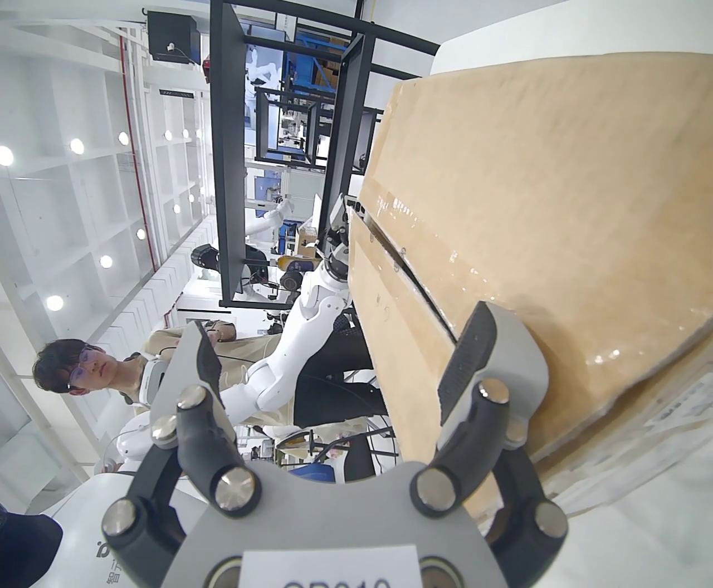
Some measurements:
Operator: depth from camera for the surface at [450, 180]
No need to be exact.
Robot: About 14 cm from the camera.
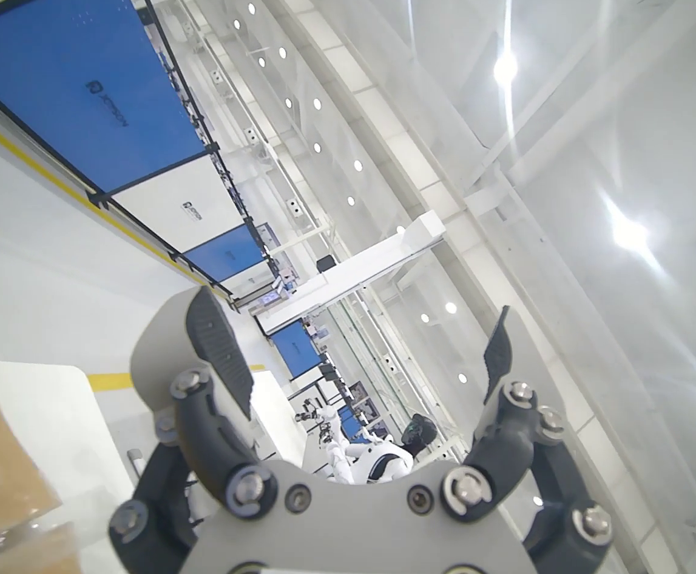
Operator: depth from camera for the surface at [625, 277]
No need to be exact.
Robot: About 382 cm from the camera.
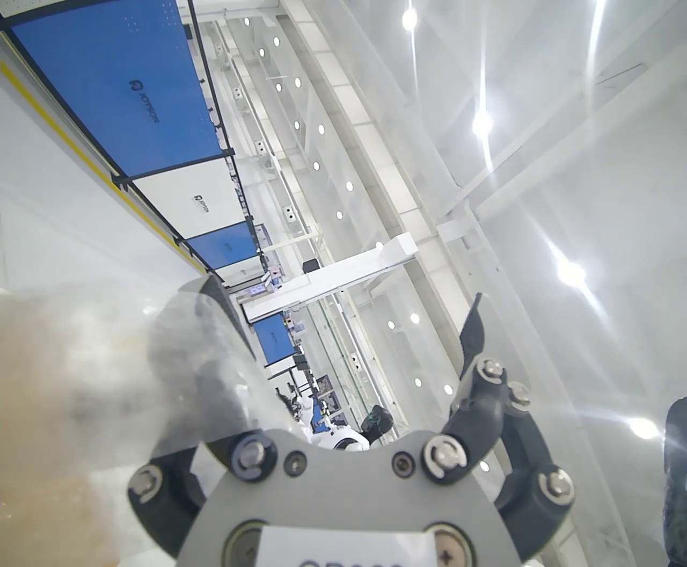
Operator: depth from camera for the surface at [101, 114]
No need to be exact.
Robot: About 176 cm from the camera.
